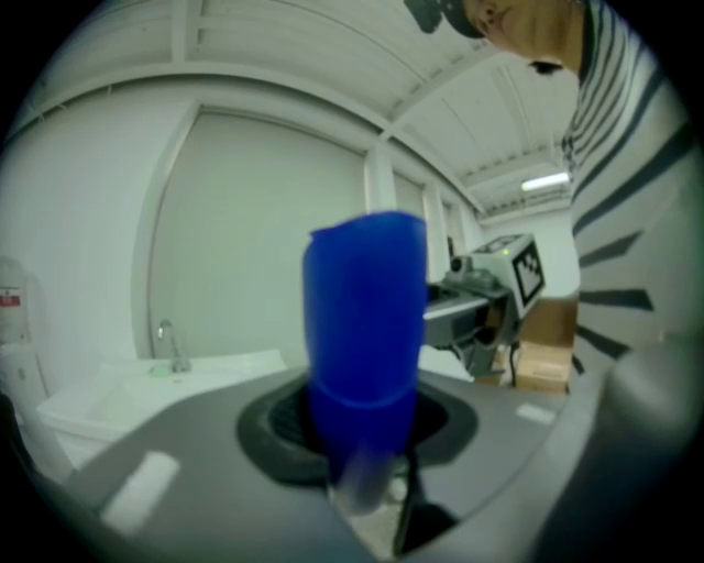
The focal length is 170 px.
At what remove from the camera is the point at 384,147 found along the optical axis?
138.5 cm

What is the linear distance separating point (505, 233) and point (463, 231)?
4.921 feet

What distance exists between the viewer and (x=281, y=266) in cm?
100.2

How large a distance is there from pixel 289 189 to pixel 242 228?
0.43 m

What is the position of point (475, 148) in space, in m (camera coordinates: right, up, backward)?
(1.513, 1.640, -1.453)

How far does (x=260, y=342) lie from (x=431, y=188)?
244.4 centimetres

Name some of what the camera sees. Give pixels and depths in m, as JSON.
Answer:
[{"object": "blue cup", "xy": [365, 319], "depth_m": 0.058}]

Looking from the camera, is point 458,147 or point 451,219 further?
point 451,219

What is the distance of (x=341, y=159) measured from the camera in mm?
1311

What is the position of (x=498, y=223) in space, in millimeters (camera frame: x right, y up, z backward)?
(3058, 1204, -2744)

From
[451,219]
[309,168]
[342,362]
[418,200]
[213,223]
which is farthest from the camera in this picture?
[451,219]

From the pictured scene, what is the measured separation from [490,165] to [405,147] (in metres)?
1.35

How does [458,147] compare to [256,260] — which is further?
[458,147]

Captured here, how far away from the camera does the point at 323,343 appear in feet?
0.20

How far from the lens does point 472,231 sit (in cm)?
262.6

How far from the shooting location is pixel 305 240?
3.617 ft

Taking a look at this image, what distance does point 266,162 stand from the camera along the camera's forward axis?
3.141 feet

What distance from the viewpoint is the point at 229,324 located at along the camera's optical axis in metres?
0.80
